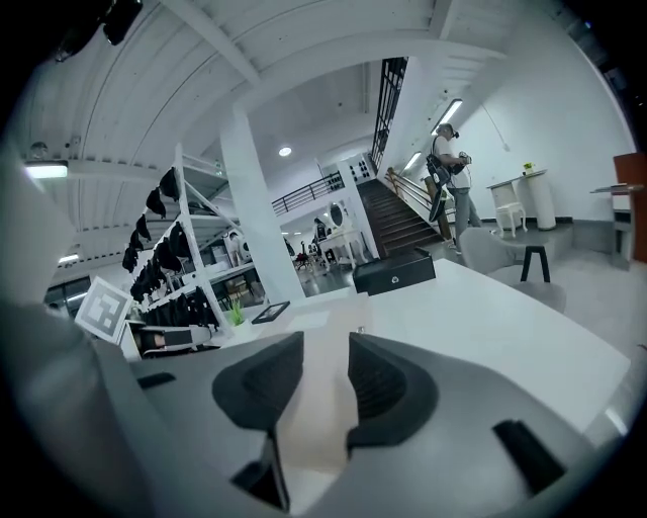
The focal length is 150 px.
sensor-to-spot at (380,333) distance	0.27 m
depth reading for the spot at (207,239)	1.41 m
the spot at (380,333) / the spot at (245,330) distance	0.45 m
